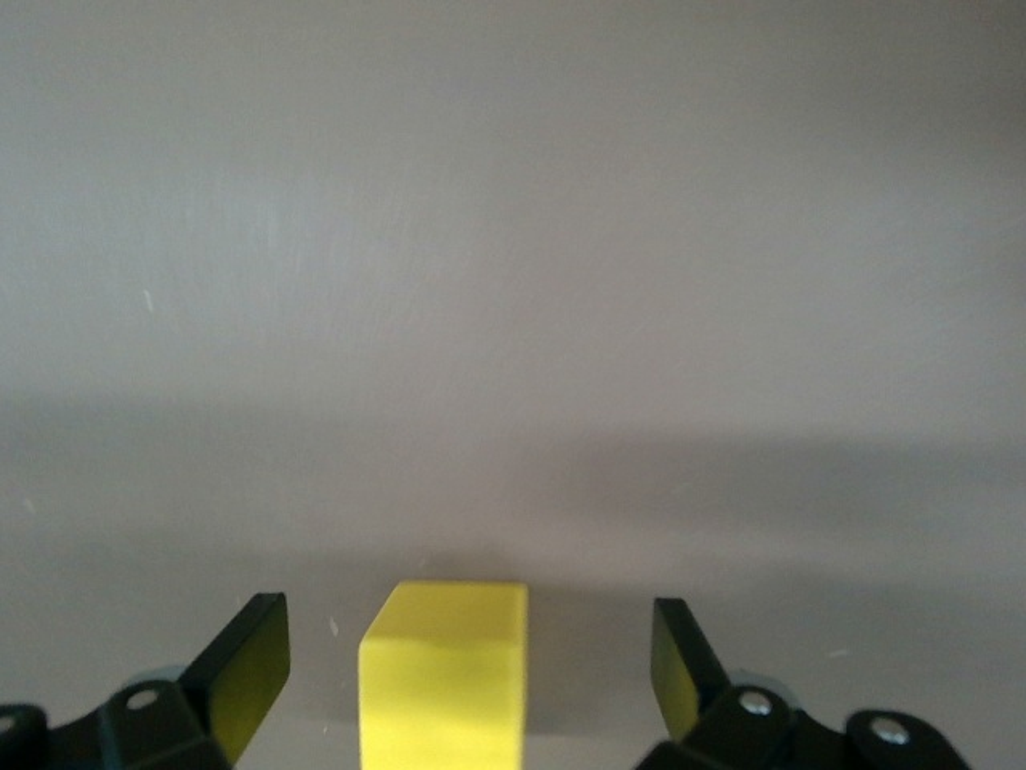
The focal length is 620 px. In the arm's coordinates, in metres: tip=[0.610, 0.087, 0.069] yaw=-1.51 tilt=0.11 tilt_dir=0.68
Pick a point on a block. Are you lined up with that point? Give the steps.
Block: at (446, 674)
Spot straight below the gripper: (499, 539)
Offset right in the picture ≈ -0.012 m
Offset up in the picture ≈ -0.026 m
Picture right, in the arm's axes = (cos(yaw), sin(yaw)) = (cos(-1.51), sin(-1.51)) = (0.061, -0.998)
Picture up, in the arm's axes = (-sin(yaw), cos(yaw)) = (0.998, 0.061)
Move = offset right · picture right + offset up · picture up = -0.012 · (0.061, -0.998) + (-0.026) · (0.998, 0.061) = (-0.027, 0.010) m
New position = tip + move = (0.610, 0.087) + (-0.027, 0.010) = (0.583, 0.097) m
Distance to move = √((-0.027)² + 0.010²) = 0.029 m
Lined up (within 0.02 m)? 0.029 ≥ 0.02, so no
